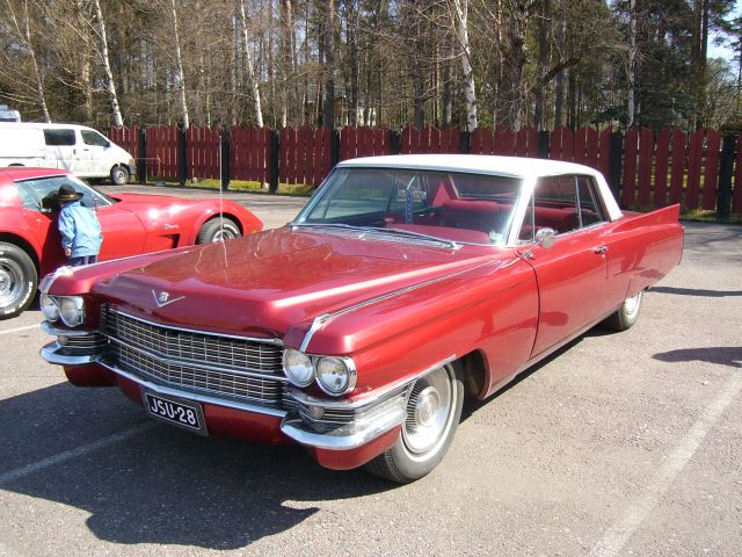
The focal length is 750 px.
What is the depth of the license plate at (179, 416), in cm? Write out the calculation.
Endpoints: (144, 403), (204, 421)
True span ≈ 27.4 cm
Span in the image = √((204 - 144)² + (421 - 403)²) = 63 px
Distance = focal length × true span / span in the image = 750 × 27.4 / 63 = 326.2 cm
